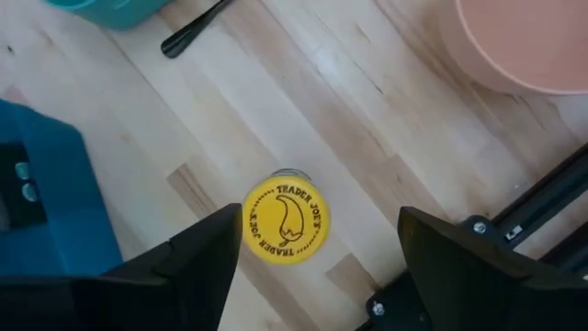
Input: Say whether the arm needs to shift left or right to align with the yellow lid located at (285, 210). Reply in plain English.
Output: I'm going with left.
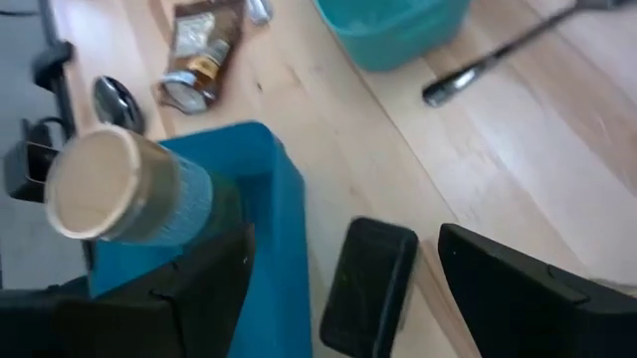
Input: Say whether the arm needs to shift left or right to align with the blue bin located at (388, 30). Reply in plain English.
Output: I'm going with right.
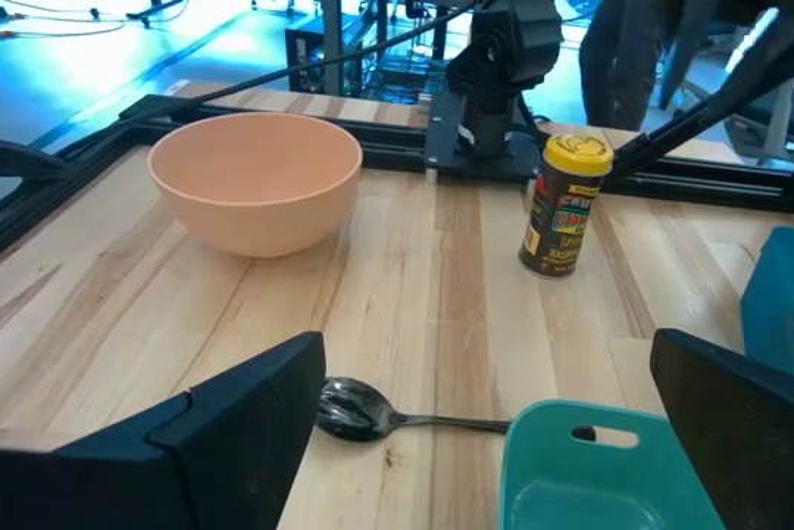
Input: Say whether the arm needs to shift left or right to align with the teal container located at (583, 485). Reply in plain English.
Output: I'm going with right.
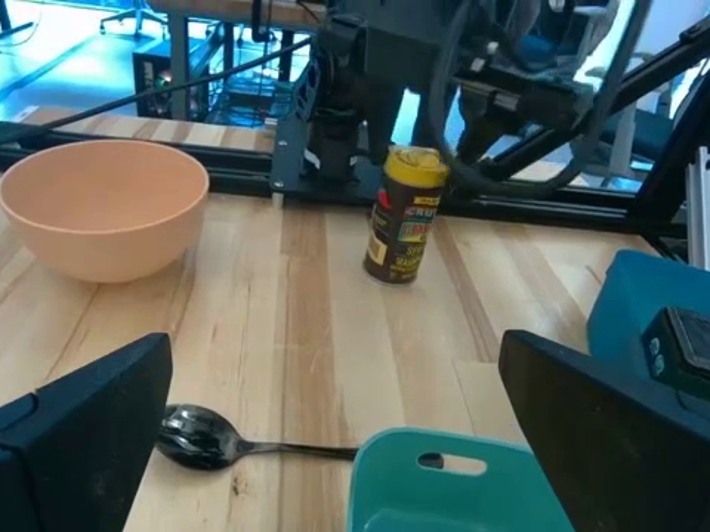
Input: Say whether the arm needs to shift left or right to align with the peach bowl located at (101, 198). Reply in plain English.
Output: I'm going with left.
